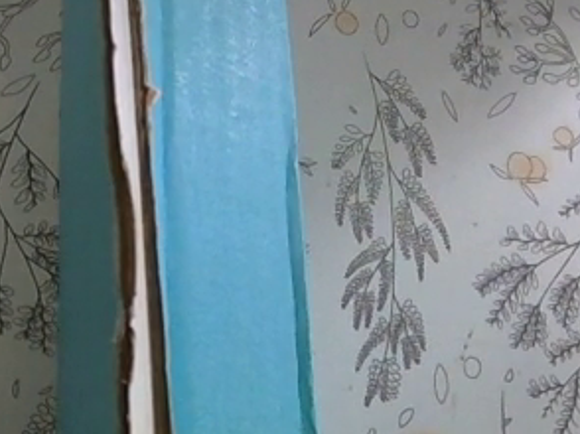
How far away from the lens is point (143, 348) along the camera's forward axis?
72mm

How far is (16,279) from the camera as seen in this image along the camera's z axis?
0.210 m

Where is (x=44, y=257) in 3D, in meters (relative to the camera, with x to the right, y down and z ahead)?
(-0.070, 0.012, 0.214)

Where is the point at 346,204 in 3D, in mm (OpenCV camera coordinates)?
(17, -4, 240)

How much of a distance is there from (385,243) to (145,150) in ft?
0.540

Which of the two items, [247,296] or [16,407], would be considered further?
[16,407]

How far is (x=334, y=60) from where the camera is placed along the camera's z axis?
255 millimetres

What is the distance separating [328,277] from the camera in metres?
0.231

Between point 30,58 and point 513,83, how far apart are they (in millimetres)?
158

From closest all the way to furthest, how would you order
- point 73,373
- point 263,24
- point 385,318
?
point 263,24 → point 73,373 → point 385,318

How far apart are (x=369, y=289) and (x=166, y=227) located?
15.8 centimetres

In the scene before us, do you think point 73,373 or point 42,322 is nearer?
point 73,373

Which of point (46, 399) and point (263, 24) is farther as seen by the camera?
point (46, 399)

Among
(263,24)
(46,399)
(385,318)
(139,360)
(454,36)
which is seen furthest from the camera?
(454,36)

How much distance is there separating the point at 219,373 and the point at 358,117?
0.593ft

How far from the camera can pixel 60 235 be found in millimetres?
209

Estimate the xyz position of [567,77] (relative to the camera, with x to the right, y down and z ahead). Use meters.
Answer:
(0.094, -0.047, 0.273)

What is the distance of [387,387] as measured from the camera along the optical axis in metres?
0.224

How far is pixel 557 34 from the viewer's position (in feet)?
0.912

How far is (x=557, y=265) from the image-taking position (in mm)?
249

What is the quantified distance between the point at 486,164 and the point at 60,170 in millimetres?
134

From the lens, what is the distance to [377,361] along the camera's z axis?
22.6cm

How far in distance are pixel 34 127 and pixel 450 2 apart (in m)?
0.147
